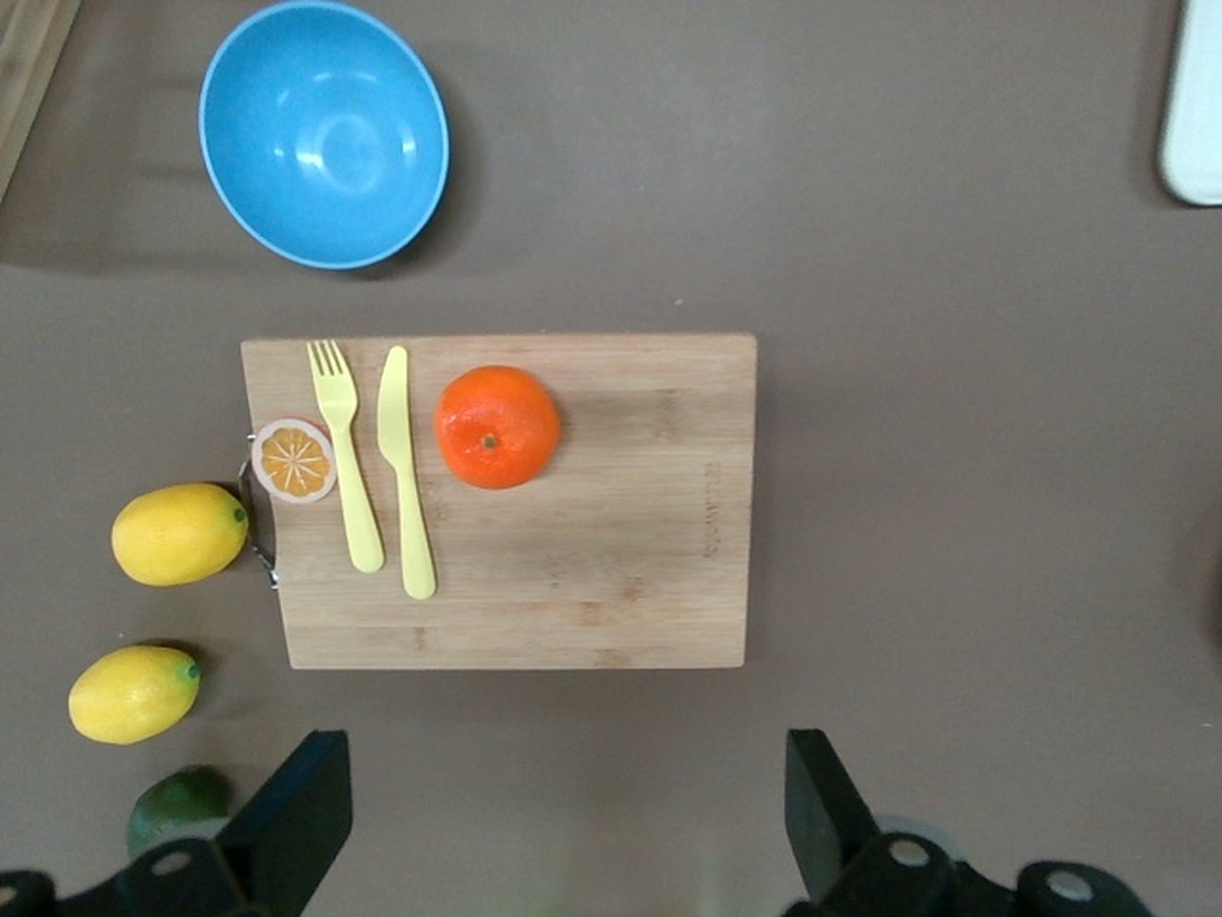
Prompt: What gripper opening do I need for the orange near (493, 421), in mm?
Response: 73

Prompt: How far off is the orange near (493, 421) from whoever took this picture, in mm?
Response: 431

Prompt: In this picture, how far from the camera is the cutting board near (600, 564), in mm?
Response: 512

